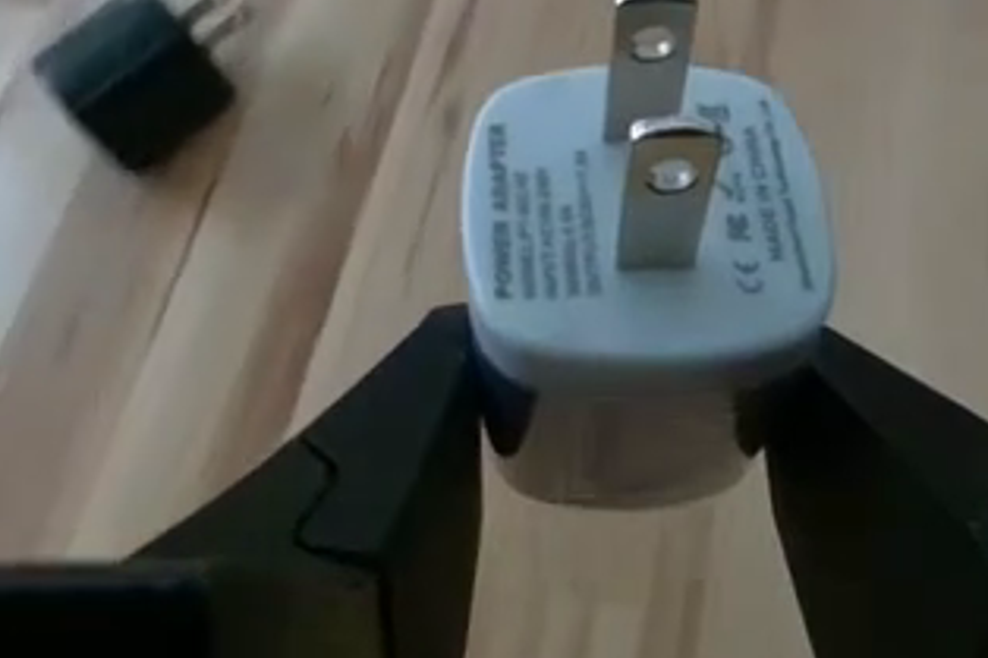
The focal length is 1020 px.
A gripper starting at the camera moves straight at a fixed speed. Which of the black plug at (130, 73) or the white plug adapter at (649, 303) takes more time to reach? the black plug
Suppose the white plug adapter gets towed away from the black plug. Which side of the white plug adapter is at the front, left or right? right
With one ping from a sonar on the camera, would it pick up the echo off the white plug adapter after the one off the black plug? no
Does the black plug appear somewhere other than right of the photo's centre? yes
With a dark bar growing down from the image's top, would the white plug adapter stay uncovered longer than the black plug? yes
